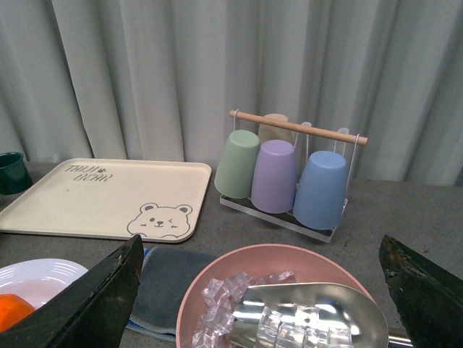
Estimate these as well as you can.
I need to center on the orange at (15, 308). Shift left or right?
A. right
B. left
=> B
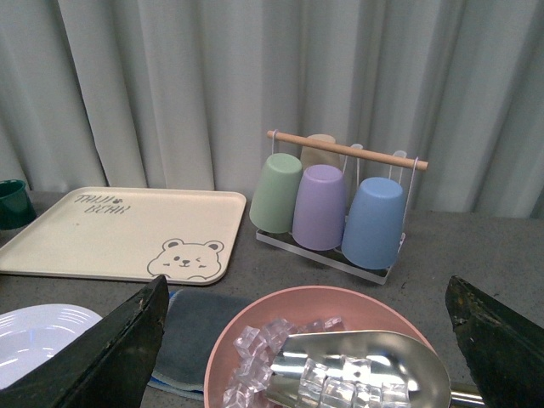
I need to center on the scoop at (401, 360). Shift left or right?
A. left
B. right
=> B
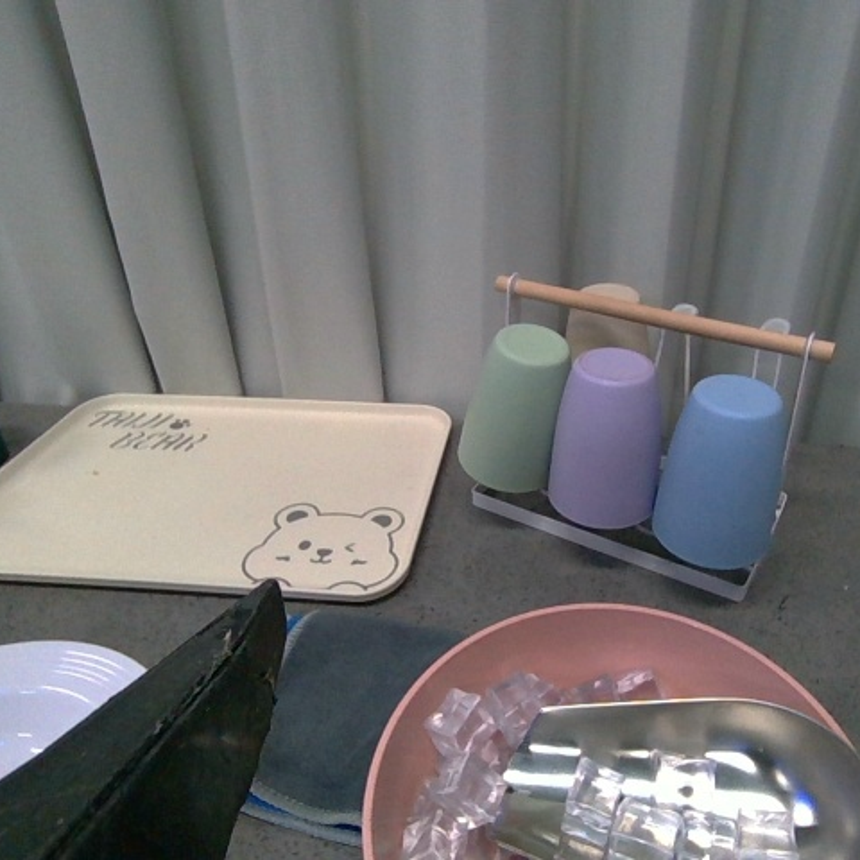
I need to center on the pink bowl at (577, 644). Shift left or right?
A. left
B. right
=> B
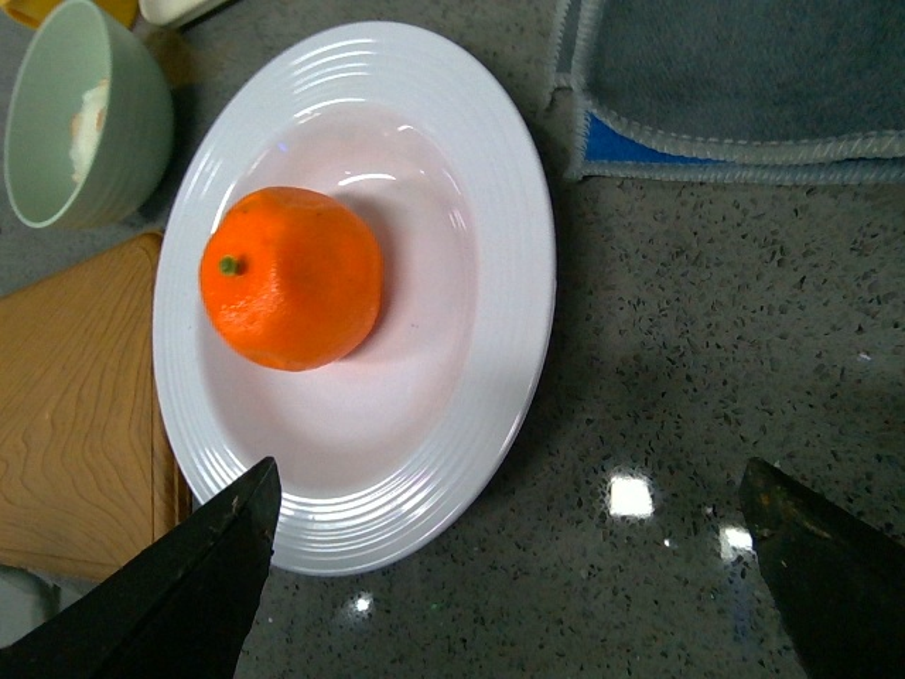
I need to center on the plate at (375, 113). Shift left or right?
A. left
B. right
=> A
